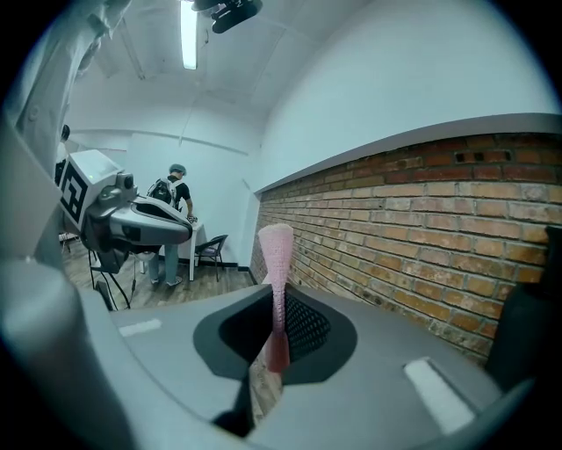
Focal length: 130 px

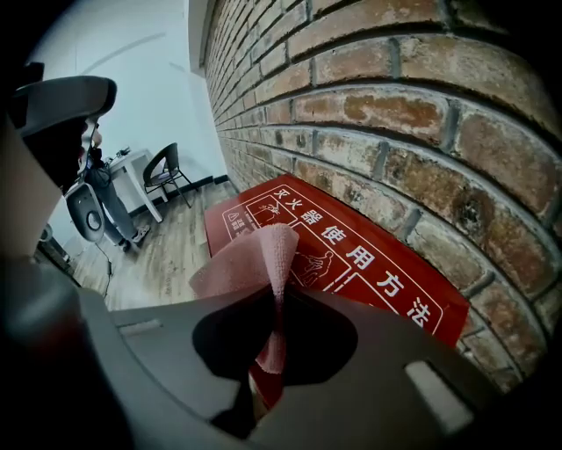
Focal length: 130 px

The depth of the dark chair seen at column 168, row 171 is 1.15 m.
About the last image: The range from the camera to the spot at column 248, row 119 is 0.40 m.
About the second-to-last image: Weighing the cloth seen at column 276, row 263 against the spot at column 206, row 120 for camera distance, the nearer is the cloth seen at column 276, row 263.
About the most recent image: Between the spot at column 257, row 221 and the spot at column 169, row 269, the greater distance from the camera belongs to the spot at column 169, row 269.
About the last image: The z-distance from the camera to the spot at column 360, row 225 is 0.15 m.
